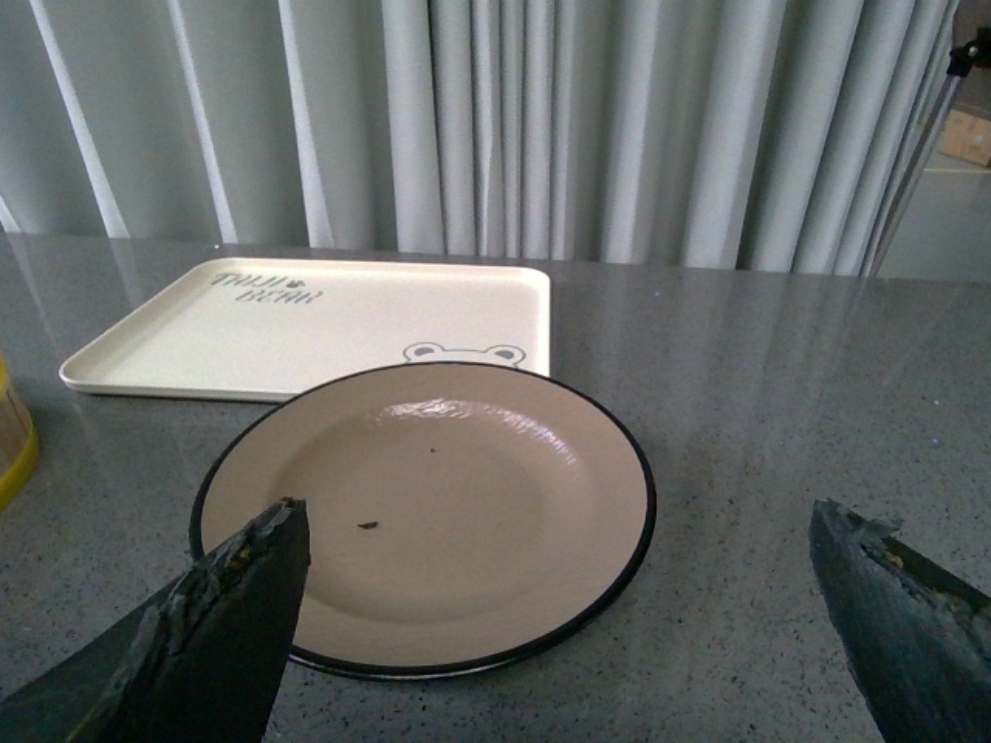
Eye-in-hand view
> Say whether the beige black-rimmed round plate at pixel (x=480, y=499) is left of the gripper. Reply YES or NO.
YES
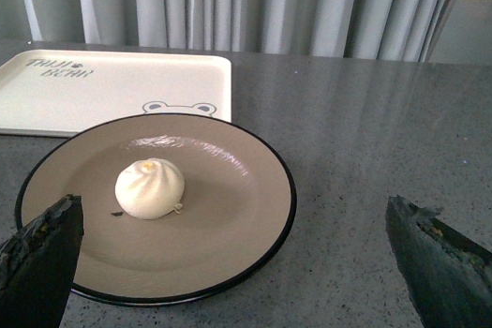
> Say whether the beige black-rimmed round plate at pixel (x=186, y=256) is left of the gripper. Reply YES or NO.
YES
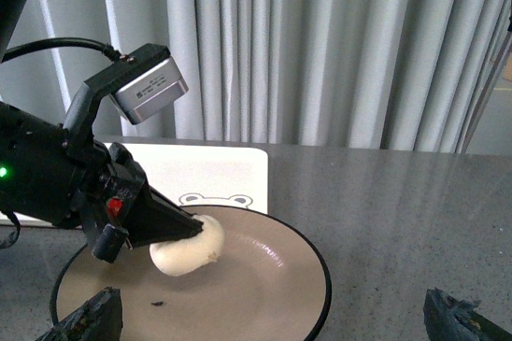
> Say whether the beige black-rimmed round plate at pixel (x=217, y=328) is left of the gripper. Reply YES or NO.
YES
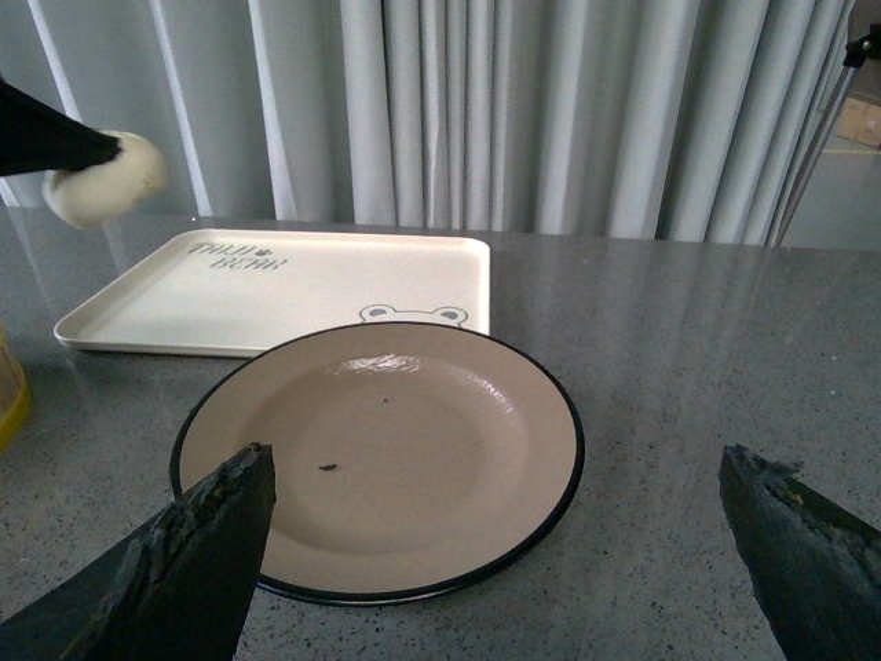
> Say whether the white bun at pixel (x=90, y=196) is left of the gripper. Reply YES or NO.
YES
